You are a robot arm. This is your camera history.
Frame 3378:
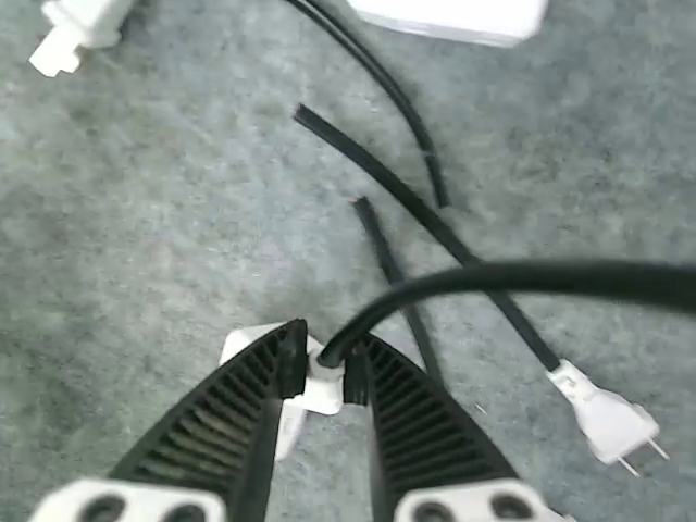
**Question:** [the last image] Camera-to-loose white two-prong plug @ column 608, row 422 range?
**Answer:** 17.9 cm

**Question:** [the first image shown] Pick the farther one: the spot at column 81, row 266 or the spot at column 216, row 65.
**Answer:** the spot at column 81, row 266

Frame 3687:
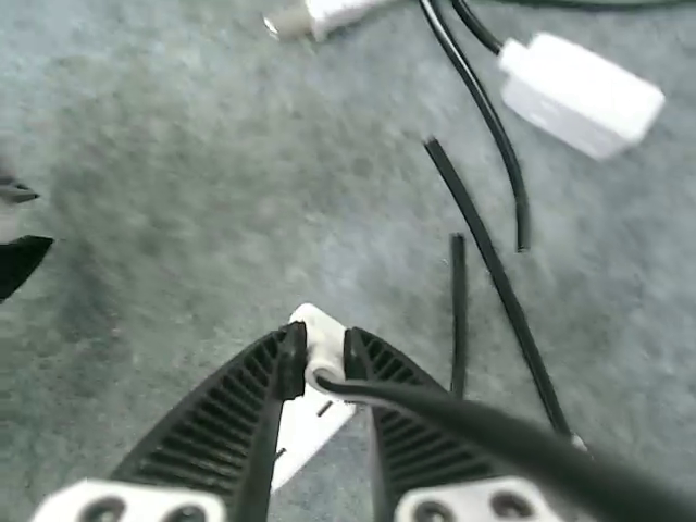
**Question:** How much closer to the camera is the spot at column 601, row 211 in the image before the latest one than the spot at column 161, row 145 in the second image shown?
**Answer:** 3.8 cm

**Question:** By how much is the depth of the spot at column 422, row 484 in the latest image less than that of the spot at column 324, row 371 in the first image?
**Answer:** 4.8 cm

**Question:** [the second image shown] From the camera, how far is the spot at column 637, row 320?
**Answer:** 19.6 cm

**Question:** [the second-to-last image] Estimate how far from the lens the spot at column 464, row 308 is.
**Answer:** 18.1 cm

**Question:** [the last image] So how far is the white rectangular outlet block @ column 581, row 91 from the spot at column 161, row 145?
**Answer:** 16.2 cm

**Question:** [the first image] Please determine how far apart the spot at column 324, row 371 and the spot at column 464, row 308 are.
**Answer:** 7.4 cm

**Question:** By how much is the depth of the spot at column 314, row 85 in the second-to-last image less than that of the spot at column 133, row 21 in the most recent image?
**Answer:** 5.0 cm

